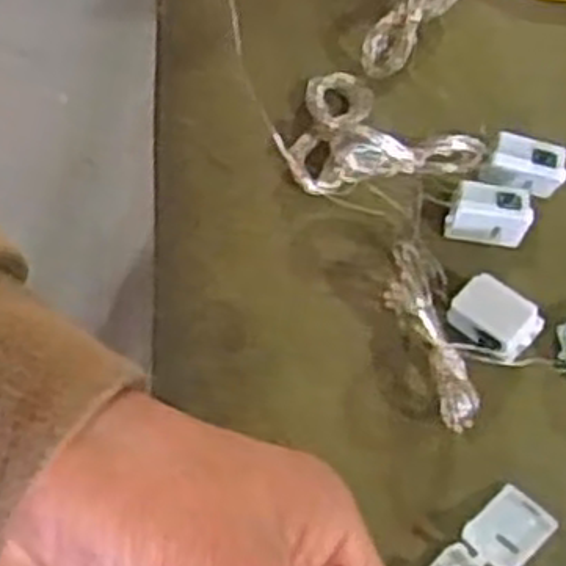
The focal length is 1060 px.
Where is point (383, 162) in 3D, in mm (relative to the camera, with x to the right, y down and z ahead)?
(34, -41, 361)

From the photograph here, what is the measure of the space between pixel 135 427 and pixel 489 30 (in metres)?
0.237

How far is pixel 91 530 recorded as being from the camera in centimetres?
23.4

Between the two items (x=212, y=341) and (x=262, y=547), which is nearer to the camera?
(x=262, y=547)

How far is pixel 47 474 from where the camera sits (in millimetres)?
236

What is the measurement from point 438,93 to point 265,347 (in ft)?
0.390

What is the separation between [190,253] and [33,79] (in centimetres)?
90.1

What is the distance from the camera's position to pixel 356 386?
35.2 centimetres

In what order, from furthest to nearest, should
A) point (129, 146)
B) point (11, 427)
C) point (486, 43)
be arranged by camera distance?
1. point (129, 146)
2. point (486, 43)
3. point (11, 427)

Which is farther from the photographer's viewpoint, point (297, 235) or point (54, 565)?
point (297, 235)

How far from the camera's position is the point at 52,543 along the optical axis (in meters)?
0.237

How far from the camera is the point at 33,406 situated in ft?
0.768

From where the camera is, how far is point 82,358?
248mm

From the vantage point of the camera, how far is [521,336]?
34.7 cm

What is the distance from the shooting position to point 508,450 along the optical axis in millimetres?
351

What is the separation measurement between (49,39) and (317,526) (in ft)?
3.393

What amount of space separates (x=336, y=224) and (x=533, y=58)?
105 mm

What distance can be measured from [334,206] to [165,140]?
66 millimetres

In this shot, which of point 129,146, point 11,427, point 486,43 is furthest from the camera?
point 129,146

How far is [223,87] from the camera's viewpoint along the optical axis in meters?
0.380

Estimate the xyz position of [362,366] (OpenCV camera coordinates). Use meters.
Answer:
(0.026, 0.028, 0.355)

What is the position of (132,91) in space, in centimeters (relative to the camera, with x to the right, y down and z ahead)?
(-17.2, -21.8, 119.1)

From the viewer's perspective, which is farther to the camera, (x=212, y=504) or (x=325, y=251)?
(x=325, y=251)
